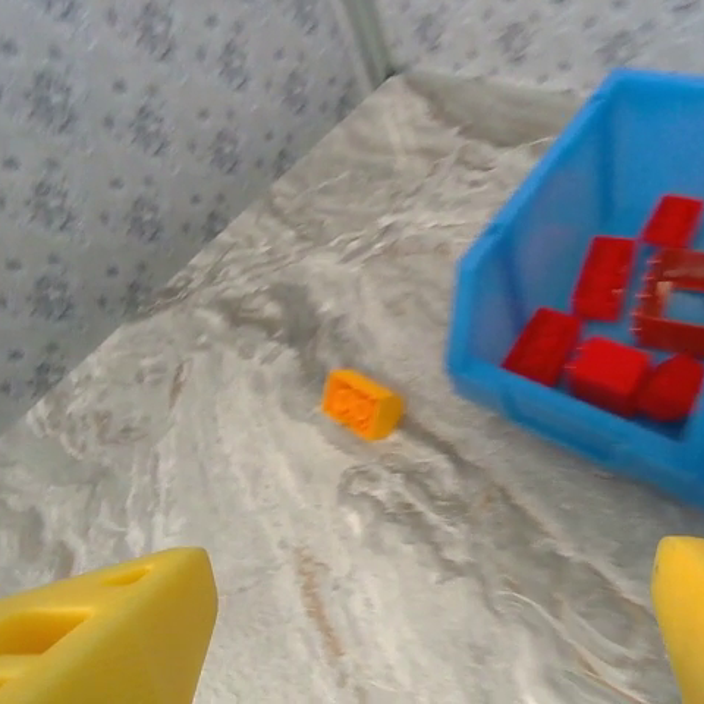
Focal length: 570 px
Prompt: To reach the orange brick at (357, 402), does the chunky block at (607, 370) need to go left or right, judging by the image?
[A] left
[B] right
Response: A

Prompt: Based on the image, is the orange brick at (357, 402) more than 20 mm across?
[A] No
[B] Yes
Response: B

